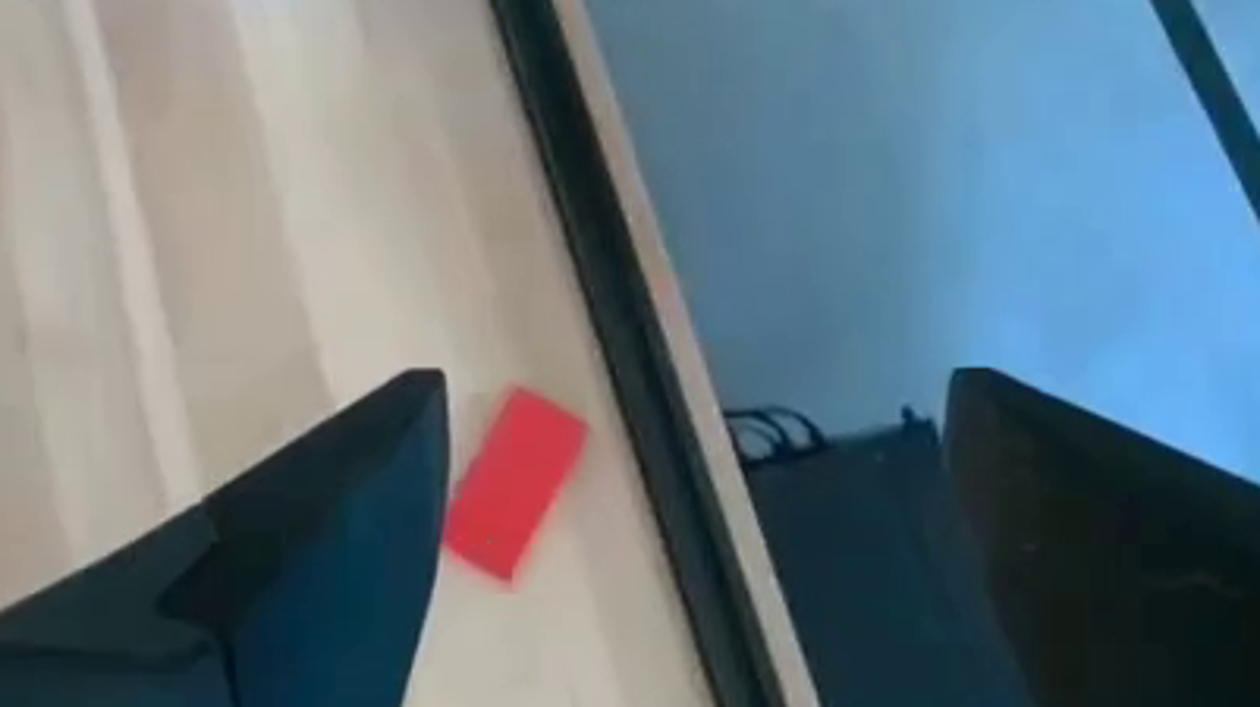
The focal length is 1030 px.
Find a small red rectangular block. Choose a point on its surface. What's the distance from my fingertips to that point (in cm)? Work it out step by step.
Where the fingertips would meet: at (681, 422), depth: about 10.9 cm
Small red rectangular block: at (529, 454), depth: about 36.8 cm
Forward = object depth - fingertip depth = 36.8 - 10.9 = 25.9 cm
Right of the fingertips: about -2.9 cm
Down from the fingertips: about 5.5 cm
Distance = sqrt(forward^2 + right^2 + down^2) = sqrt(25.9^2 + (-2.9)^2 + 5.5^2) = 26.6 cm
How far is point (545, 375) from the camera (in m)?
0.379
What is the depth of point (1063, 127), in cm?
145.6
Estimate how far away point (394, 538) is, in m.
0.094
